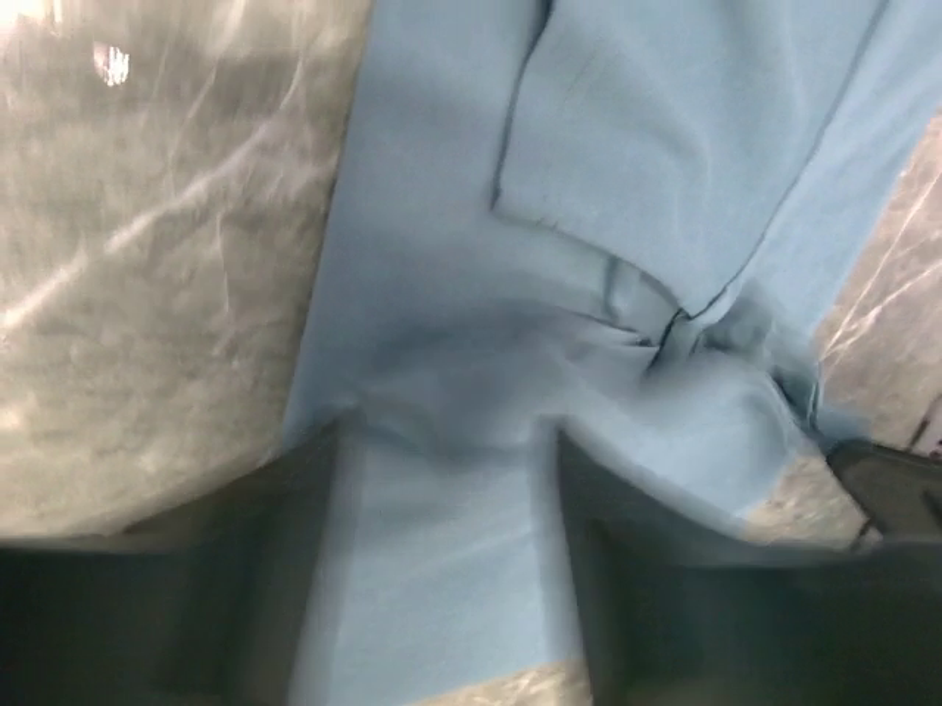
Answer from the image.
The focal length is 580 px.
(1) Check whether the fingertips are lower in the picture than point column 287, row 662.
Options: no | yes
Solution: no
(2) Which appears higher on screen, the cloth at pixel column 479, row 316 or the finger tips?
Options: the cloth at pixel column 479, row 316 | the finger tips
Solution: the cloth at pixel column 479, row 316
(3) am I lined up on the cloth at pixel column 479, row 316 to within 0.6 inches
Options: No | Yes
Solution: No
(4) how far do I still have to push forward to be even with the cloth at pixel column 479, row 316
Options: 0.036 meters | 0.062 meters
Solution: 0.062 meters
